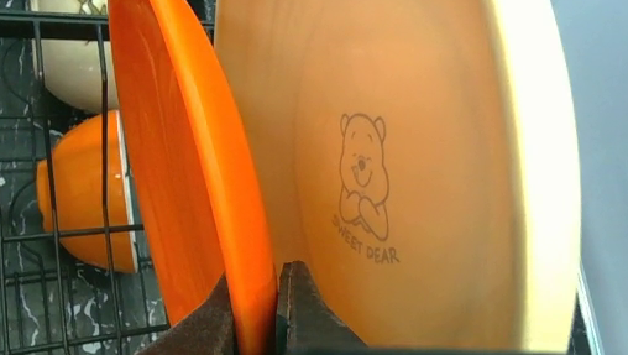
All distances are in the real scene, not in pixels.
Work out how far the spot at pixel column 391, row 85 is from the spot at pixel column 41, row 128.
39.1 cm
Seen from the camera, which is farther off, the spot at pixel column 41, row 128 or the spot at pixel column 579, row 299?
the spot at pixel column 579, row 299
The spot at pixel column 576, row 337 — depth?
60.8 cm
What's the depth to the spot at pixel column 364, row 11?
14.8 cm
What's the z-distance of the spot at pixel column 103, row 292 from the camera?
41.6 cm
